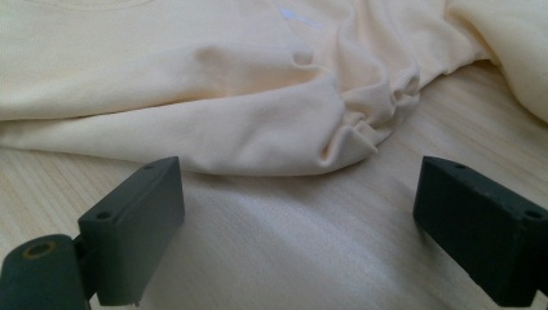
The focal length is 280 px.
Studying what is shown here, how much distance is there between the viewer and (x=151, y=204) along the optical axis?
0.069 m

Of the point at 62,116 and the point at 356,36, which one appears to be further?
the point at 356,36

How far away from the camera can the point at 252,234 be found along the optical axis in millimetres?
96

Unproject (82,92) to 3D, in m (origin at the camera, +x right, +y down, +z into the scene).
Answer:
(-0.072, -0.024, 0.105)

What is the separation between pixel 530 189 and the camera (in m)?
0.103

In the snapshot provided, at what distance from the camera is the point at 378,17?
5.32 inches

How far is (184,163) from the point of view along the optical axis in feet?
0.329

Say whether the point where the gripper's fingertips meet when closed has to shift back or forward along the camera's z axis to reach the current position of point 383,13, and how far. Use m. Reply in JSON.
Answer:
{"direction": "forward", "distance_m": 0.023}

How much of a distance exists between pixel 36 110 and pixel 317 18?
130 mm

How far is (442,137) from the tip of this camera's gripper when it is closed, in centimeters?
6.2

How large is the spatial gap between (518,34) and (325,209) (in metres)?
0.104

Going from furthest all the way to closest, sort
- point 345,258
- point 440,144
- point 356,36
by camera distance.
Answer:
point 356,36 → point 440,144 → point 345,258

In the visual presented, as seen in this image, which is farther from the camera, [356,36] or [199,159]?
[356,36]

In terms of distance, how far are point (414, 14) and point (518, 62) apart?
0.050m

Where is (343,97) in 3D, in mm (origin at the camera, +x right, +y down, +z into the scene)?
(26, -21, 103)

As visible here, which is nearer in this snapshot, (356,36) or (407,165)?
(407,165)

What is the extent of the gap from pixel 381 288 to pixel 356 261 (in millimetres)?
11

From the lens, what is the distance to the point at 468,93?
0.410ft

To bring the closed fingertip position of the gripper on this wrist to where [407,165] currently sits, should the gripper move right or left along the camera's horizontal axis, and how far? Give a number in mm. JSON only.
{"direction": "right", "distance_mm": 43}

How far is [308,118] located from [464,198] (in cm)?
4.9

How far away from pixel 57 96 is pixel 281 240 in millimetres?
99

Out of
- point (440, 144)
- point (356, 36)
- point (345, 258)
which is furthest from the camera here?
point (356, 36)

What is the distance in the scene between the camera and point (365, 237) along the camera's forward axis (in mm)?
95

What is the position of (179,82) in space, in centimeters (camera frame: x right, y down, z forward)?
(-3.6, -2.8, 10.8)

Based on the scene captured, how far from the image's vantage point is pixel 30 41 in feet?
0.391

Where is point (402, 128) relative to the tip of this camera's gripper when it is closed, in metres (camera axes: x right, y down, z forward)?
(0.045, -0.017, 0.004)

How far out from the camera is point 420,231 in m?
0.096
